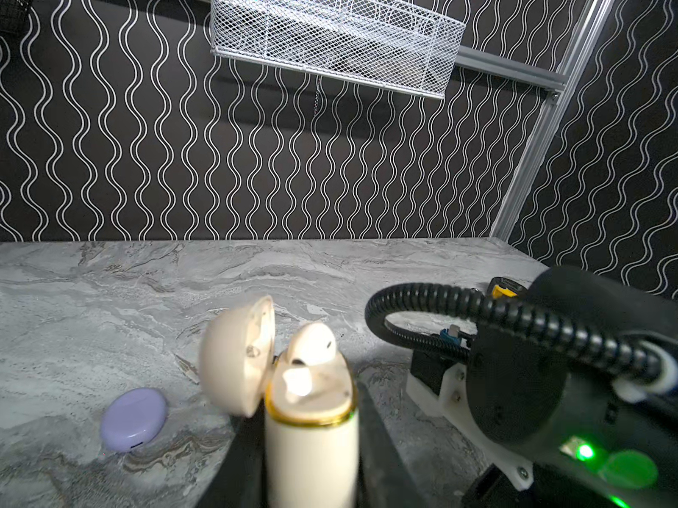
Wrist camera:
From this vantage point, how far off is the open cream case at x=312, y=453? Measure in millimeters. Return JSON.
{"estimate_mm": 60}

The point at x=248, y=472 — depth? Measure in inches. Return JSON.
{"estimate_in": 2.6}

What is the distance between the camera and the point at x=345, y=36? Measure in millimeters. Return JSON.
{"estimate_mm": 401}

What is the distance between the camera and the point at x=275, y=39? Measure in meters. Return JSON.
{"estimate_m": 0.363}

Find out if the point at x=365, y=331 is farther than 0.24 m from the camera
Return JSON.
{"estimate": true}

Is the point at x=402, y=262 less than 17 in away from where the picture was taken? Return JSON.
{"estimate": false}

